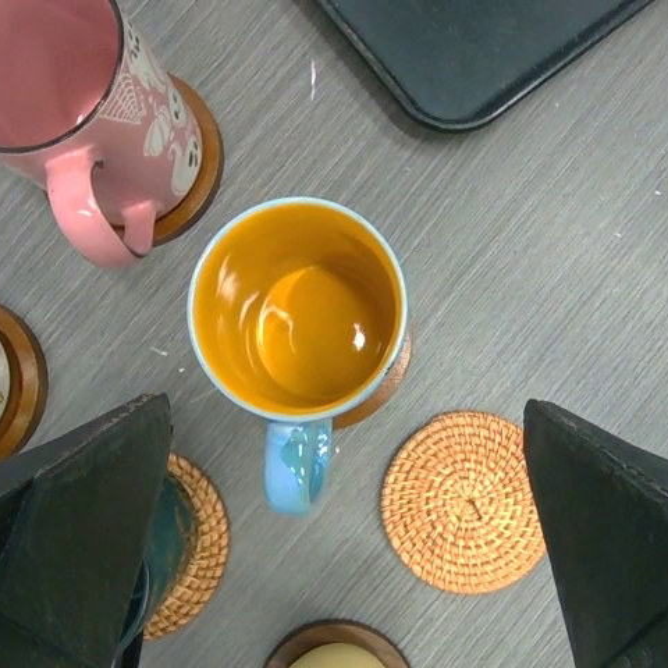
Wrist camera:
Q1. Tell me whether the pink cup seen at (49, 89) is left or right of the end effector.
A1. It's left for the pink cup seen at (49, 89).

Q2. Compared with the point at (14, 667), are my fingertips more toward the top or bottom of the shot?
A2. The fingertips are nearer the top of the shot than the point at (14, 667).

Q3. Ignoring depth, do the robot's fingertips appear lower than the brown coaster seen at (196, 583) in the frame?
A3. Nope.

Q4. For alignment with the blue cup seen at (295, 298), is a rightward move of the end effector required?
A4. nope

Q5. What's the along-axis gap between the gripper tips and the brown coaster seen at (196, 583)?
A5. 2.8 centimetres in the pointing direction.

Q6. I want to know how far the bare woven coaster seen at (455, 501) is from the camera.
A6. It's roughly 33.4 centimetres from the lens.

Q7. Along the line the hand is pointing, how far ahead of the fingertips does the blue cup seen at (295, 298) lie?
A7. Approx. 15.2 centimetres.

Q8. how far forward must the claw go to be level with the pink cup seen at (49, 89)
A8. 21.5 centimetres forward.

